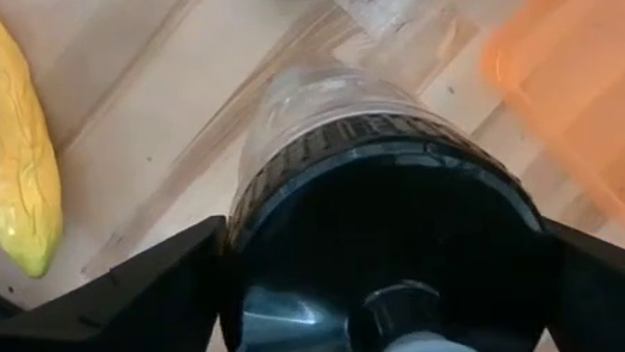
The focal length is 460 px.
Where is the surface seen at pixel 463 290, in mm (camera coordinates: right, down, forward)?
(29, 22, 86)

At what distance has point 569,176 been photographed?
0.302m

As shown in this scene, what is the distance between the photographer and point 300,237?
82 millimetres

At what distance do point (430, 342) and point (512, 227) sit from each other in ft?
0.096

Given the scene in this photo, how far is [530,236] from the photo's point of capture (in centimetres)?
8.5

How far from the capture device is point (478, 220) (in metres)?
0.082

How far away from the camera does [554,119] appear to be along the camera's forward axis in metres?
0.289

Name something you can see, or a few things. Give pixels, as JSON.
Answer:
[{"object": "dark-capped clear jar", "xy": [374, 219]}]

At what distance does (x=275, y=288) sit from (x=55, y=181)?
0.233 meters

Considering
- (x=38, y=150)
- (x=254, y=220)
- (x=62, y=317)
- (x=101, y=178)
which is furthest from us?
(x=101, y=178)

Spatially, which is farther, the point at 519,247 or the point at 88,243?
the point at 88,243

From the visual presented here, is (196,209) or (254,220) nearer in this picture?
(254,220)

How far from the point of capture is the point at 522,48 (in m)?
0.273

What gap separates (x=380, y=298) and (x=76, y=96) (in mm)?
251

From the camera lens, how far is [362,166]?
7.9 centimetres

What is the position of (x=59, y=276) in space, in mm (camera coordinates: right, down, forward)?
(-164, 65, 306)

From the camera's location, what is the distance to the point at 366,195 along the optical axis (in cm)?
8.0

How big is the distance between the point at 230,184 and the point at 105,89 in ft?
0.302
